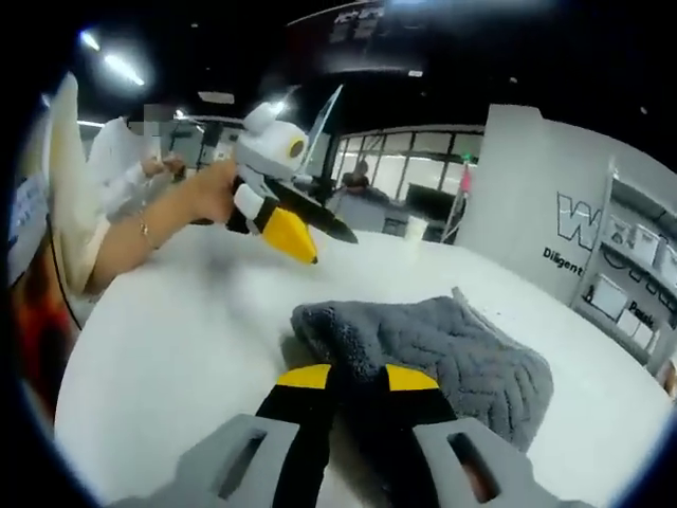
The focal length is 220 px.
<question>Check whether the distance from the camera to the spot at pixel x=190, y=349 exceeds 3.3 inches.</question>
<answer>yes</answer>
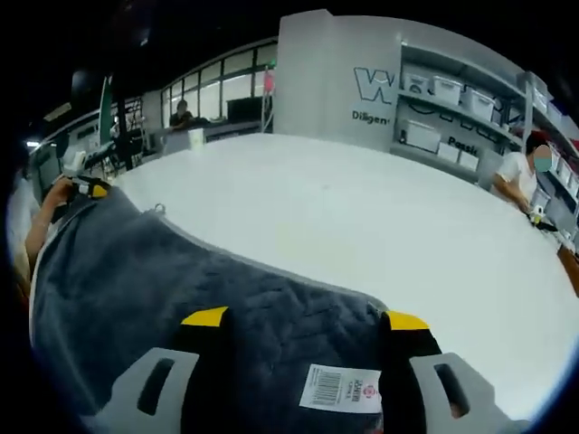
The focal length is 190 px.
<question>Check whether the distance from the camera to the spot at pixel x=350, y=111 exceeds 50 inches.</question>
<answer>yes</answer>
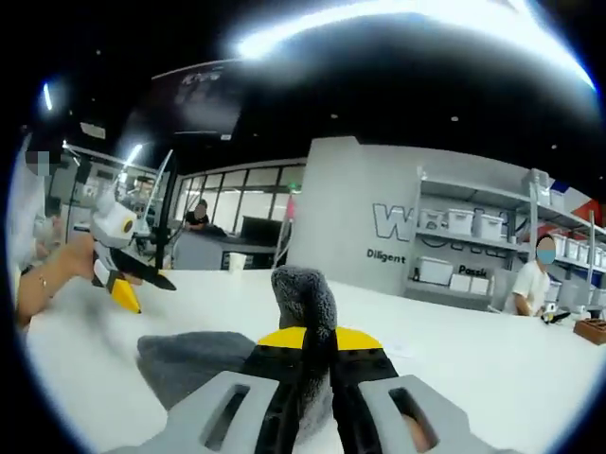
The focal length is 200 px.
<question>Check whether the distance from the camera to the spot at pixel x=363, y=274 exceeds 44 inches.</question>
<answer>yes</answer>
